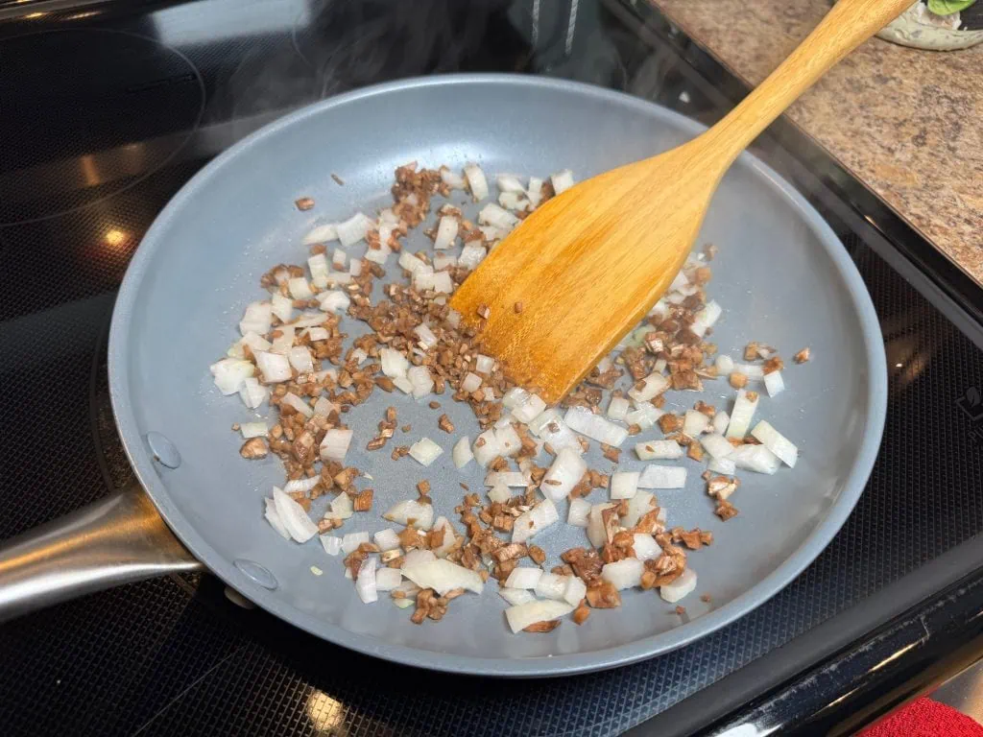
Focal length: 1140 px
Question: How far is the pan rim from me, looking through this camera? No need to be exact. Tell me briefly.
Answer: Roughly 363 millimetres from the viewpoint.

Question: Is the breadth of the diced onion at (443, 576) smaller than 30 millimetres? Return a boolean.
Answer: true

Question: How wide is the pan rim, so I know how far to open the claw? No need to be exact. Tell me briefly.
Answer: About 265 millimetres across.

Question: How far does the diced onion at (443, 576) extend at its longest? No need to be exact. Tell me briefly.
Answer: 30 millimetres, roughly.

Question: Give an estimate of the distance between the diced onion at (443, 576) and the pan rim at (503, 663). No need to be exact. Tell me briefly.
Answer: roughly 53 millimetres

